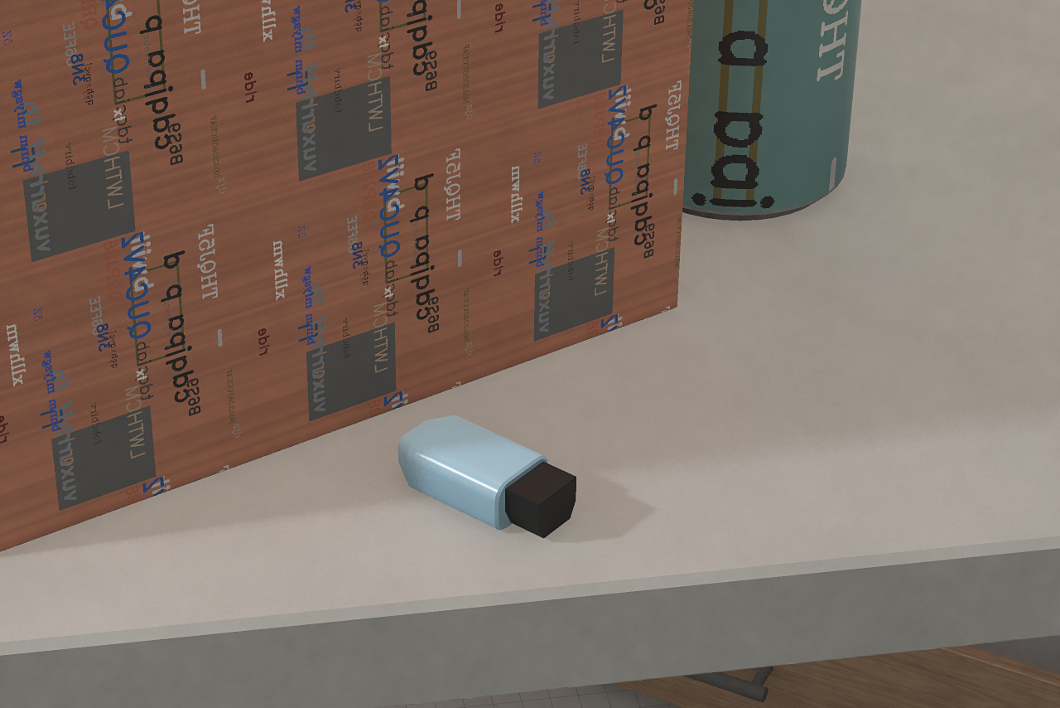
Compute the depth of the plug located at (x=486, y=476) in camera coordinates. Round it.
57 cm
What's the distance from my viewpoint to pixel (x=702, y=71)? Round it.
67 cm
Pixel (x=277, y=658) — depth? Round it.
55 cm
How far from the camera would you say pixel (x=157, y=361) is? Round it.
56 cm
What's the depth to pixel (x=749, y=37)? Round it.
66 cm
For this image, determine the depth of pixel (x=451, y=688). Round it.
56 cm
